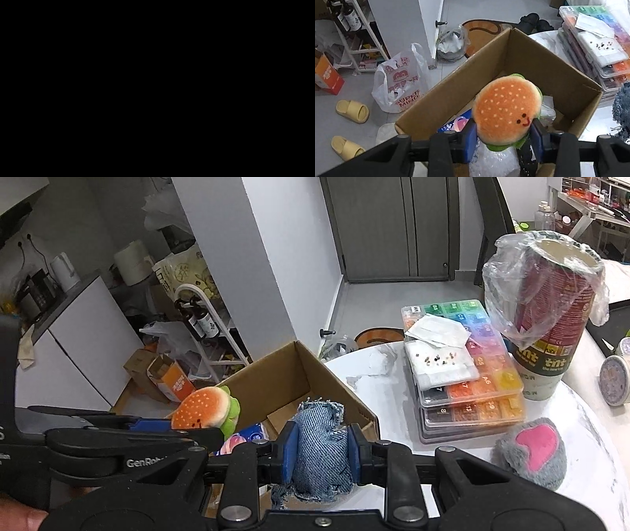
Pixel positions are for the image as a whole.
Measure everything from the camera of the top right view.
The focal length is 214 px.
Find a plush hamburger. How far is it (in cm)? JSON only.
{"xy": [507, 108], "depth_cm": 14.6}
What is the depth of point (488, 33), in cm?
144.4
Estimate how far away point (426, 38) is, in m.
1.03
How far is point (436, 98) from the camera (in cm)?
23.7
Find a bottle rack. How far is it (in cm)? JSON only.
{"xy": [352, 30], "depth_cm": 82.0}
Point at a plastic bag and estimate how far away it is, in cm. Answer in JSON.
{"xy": [401, 81], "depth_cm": 89.7}
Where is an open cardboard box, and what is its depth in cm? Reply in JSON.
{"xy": [552, 67], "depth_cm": 28.6}
